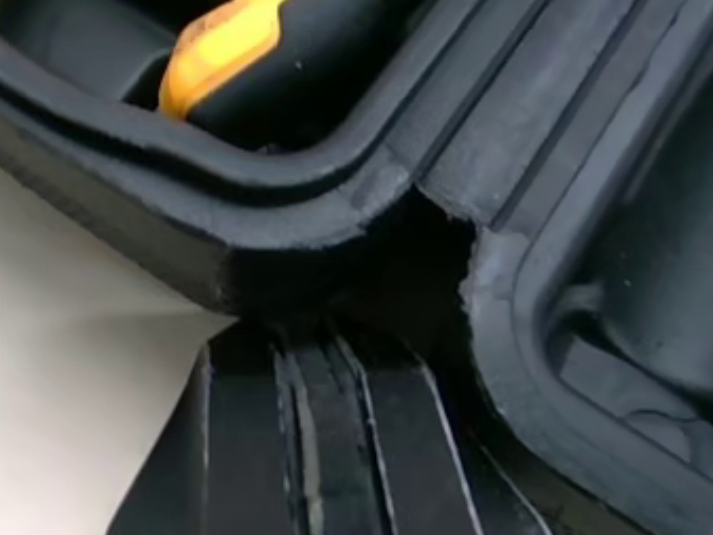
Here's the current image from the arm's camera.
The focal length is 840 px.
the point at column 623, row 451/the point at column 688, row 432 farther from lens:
The point at column 688, row 432
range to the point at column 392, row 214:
7.6 centimeters
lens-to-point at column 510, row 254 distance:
7.6 centimeters
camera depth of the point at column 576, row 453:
6.7 centimeters
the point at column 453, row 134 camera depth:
8.2 centimeters
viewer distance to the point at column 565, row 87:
8.7 centimeters
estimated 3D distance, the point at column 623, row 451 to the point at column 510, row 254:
1.9 centimeters
